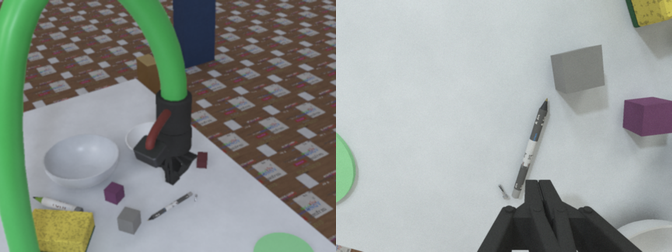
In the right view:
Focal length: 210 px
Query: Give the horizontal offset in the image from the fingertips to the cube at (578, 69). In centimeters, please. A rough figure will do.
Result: 4 cm right
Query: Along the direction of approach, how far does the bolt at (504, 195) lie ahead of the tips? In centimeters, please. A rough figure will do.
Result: 7 cm
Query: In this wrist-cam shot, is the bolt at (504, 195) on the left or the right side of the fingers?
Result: Left
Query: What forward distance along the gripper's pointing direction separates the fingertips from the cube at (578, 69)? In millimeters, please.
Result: 43 mm
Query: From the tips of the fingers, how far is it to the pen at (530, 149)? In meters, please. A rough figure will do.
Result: 0.06 m
